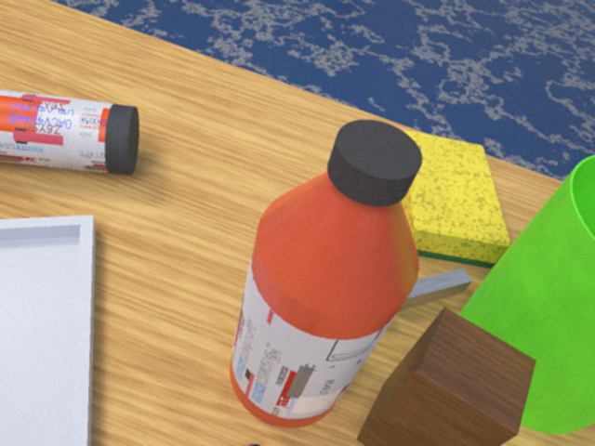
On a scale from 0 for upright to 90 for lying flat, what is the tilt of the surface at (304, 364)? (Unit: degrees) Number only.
0
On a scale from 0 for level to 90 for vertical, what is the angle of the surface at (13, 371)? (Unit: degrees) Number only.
0
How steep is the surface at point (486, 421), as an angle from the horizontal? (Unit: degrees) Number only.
89
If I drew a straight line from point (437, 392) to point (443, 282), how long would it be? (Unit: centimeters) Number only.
14.0
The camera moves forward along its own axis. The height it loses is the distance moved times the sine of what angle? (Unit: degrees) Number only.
48
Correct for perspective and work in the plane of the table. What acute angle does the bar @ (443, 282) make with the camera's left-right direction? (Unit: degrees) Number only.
22
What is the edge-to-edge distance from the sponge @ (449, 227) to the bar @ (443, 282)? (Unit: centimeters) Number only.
1.7
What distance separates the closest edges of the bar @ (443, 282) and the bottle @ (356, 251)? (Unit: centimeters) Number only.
5.0
